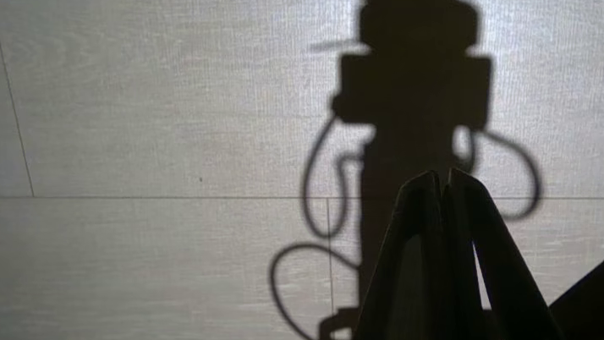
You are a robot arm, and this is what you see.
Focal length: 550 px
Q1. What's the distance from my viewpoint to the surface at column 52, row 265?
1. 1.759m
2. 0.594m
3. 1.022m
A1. 2

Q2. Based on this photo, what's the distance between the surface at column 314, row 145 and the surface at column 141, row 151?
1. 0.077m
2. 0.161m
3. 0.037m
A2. 2

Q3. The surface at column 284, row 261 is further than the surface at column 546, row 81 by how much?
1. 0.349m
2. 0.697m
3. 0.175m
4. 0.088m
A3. 4

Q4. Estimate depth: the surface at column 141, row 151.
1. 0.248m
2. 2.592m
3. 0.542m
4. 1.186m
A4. 3

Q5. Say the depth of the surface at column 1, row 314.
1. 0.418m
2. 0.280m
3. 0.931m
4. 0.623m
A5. 4

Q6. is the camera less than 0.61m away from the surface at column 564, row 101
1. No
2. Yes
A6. 2

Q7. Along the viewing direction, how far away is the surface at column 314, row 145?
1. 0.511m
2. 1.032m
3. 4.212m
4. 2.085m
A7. 1

